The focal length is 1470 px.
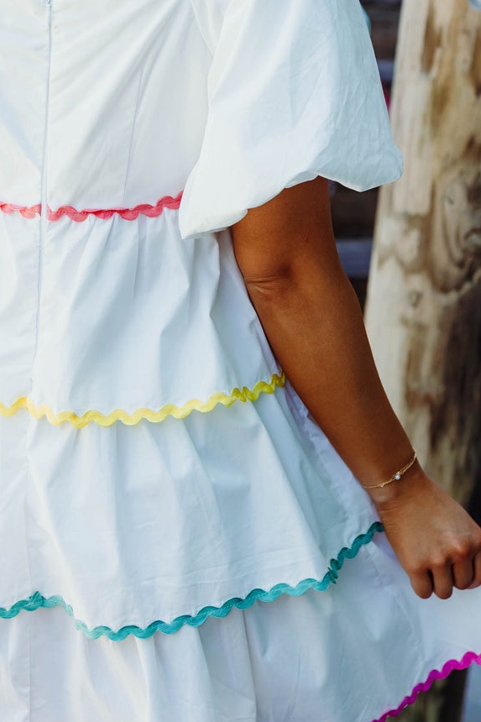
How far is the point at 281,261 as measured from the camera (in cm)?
142

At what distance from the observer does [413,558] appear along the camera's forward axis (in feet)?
5.16

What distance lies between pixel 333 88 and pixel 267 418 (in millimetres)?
350

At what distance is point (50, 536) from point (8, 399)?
0.14m

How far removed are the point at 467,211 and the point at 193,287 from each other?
1.07m

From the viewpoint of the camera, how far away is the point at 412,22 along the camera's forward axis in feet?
7.88

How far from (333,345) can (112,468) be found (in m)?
0.25

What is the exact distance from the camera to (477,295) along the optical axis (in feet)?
8.12

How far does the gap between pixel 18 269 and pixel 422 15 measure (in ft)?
3.84

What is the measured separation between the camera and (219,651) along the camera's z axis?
4.85 ft

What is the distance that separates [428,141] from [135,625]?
3.99ft

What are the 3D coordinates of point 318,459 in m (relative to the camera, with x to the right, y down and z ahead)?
(0.08, 0.10, 1.55)

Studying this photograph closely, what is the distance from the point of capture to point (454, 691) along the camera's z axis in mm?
2667

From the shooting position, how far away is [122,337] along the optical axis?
55.9 inches

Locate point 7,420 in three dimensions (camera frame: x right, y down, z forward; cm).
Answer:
(-23, 6, 144)

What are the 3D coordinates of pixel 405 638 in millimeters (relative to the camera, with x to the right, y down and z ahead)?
(172, 287, 1623)

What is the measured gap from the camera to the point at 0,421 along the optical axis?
1442 mm

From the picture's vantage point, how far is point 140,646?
1.44 metres
